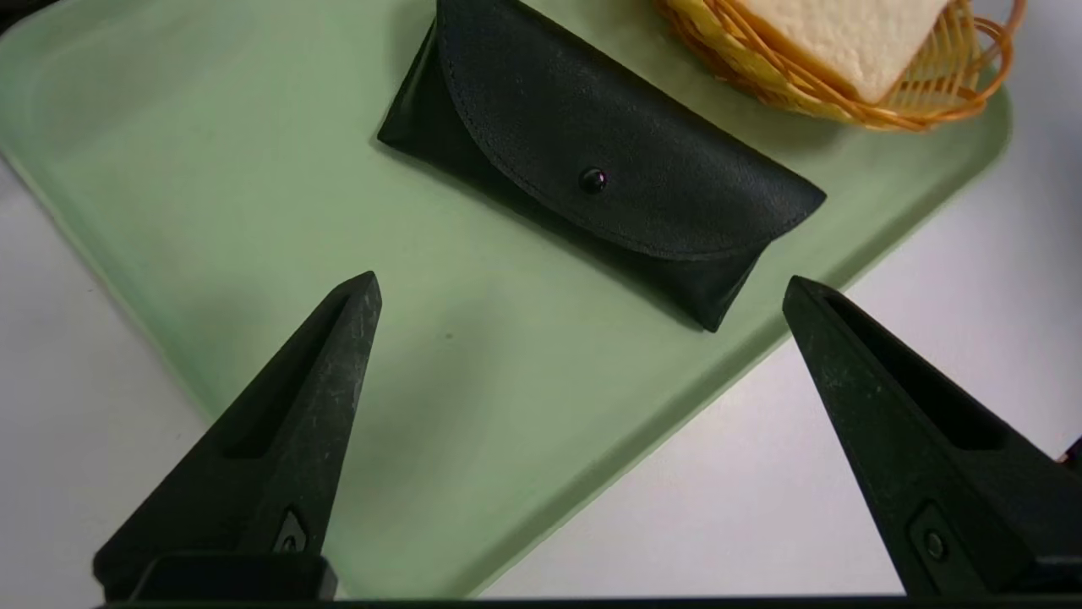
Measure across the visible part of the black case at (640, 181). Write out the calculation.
Actual size ≈ 15.5 cm
Opposite edges: (418, 53), (761, 251)
Size in pixels = √((761 − 418)² + (251 − 53)²) = 396 px
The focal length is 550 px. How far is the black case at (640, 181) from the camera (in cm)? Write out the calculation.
Distance = focal length × actual size / size in pixels = 550 × 15.5 / 396 = 21.5 cm
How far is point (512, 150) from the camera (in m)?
0.203
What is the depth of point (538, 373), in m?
0.231
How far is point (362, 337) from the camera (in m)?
0.110
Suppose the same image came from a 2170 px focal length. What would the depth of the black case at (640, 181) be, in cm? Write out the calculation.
Distance = focal length × actual size / size in pixels = 2170 × 15.5 / 396 = 84.9 cm
